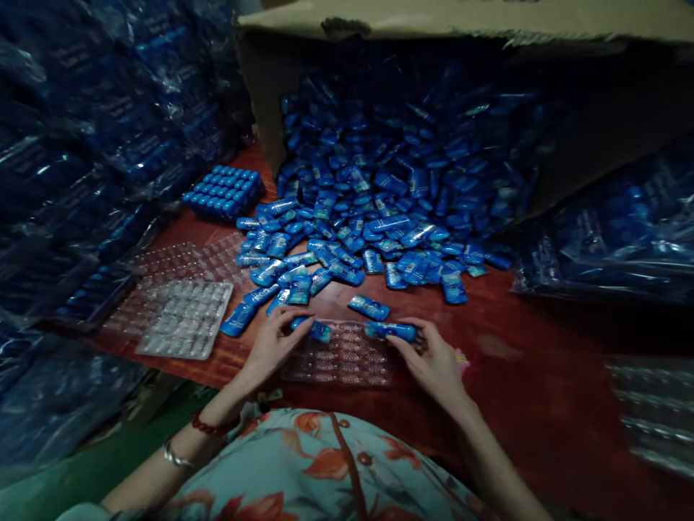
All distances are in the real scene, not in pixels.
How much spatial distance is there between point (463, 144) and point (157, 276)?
0.637 m

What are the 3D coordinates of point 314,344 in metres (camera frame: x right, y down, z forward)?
(-0.058, 0.188, 0.384)

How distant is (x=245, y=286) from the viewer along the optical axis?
424 millimetres

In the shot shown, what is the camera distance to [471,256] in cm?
46.7

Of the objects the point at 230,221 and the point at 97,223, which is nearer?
the point at 97,223

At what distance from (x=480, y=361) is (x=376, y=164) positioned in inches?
19.92

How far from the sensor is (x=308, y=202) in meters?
0.481

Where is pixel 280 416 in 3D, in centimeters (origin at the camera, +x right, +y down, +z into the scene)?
(-8.7, 26.6, 28.6)

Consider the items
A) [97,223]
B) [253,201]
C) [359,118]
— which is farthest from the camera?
[253,201]

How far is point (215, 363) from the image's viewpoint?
35.5cm

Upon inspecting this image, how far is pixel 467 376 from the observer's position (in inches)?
15.43

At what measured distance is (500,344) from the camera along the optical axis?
1.370ft

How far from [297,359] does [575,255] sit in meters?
0.448

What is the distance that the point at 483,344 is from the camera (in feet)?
1.358

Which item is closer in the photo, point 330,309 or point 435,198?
point 330,309

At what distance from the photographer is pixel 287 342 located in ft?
0.973

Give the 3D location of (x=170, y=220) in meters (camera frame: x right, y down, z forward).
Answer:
(-0.409, -0.123, 0.477)

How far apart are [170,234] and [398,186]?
0.509 meters

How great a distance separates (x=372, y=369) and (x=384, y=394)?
4.6 cm

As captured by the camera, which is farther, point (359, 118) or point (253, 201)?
point (253, 201)

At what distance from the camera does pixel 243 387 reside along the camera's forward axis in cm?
25.2

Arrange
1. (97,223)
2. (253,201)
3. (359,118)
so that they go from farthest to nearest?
(253,201) → (359,118) → (97,223)

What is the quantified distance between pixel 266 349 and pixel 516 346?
16.00 inches
